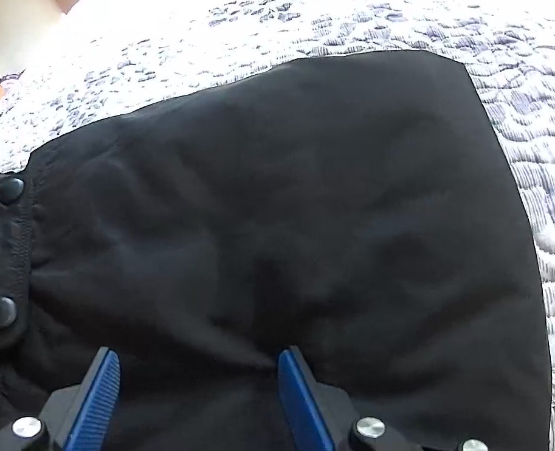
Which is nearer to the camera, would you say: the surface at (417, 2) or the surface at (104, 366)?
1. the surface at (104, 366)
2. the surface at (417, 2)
1
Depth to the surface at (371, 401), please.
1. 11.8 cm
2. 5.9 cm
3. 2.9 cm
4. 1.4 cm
1
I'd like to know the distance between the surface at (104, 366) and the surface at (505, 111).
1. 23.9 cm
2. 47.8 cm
1
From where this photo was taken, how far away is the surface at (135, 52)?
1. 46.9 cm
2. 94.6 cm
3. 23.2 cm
1
